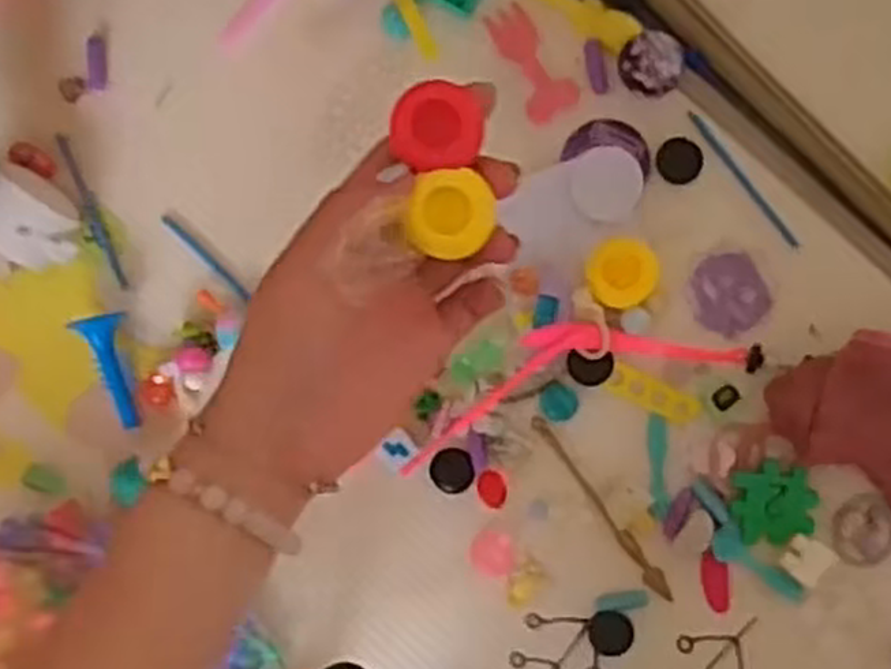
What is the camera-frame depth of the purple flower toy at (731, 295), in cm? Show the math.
Edge pixels: (731, 249), (731, 340)
Actual size parallel to the image plane ~ 4.2 cm
Apparent size = 340 - 249 = 91 px
Focal length ~ 1060 px
Depth = focal length * actual size / apparent size = 1060 * 4.2 / 91 = 48.9 cm
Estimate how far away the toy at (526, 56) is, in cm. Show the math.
Edge pixels: (502, 8), (560, 116)
Actual size parallel to the image plane ~ 5.7 cm
Apparent size = sqrt((560 - 502)**2 + (116 - 8)**2) = 123 px
Depth = focal length * actual size / apparent size = 1060 * 5.7 / 123 = 49.1 cm
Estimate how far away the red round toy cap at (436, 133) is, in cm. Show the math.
Edge pixels: (387, 127), (486, 127)
Actual size parallel to the image plane ~ 3.4 cm
Apparent size = 486 - 387 = 99 px
Depth = focal length * actual size / apparent size = 1060 * 3.4 / 99 = 36.4 cm
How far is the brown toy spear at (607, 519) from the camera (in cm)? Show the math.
Edge pixels: (537, 424), (672, 602)
Actual size parallel to the image plane ~ 10.4 cm
Apparent size = sqrt((672 - 537)**2 + (602 - 424)**2) = 223 px
Depth = focal length * actual size / apparent size = 1060 * 10.4 / 223 = 49.4 cm
